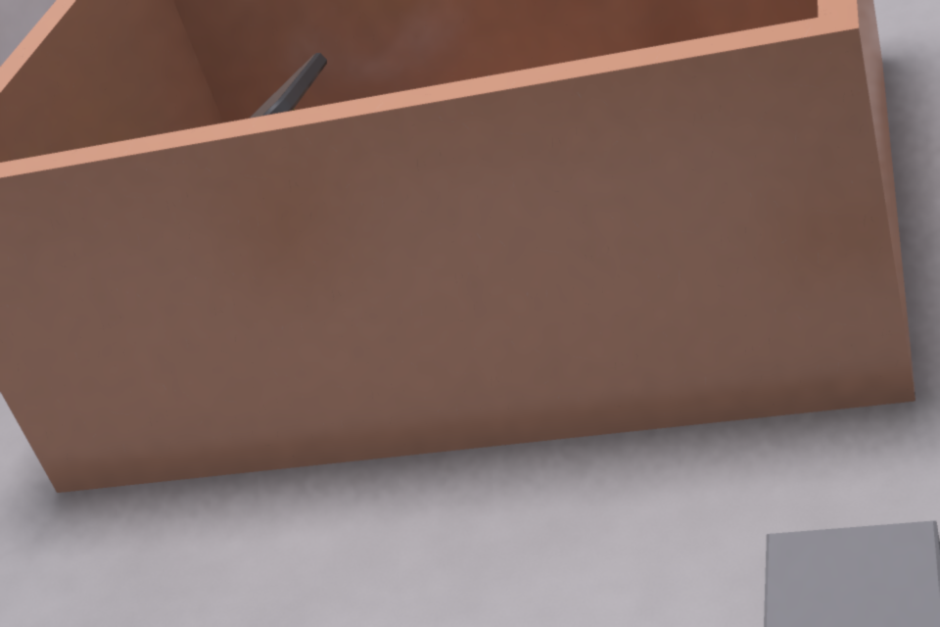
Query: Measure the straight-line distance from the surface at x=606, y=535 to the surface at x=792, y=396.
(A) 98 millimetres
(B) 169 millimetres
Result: (A)
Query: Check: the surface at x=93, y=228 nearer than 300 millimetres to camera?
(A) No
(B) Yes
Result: (A)
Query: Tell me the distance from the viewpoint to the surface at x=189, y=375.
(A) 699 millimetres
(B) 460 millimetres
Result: (A)
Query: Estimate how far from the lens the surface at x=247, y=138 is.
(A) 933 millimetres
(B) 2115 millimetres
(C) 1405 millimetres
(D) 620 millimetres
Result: (D)
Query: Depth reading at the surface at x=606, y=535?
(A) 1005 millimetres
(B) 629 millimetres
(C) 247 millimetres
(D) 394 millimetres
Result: (B)
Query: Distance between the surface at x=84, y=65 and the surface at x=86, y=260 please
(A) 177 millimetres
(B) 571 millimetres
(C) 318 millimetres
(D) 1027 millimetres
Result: (A)
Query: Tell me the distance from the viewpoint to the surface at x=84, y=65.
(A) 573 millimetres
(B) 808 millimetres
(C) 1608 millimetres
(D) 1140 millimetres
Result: (B)
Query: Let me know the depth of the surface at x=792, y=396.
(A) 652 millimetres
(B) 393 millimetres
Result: (A)
